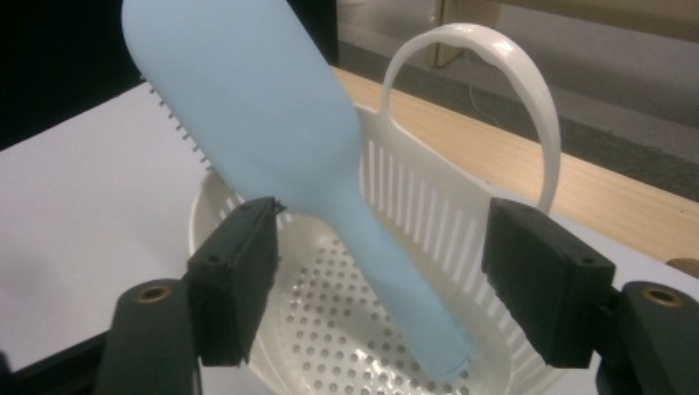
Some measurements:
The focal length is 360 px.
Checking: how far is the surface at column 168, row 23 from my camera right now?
approximately 5.0 inches
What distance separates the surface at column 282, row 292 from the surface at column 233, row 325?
approximately 6.5 inches
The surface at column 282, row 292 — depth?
approximately 9.1 inches
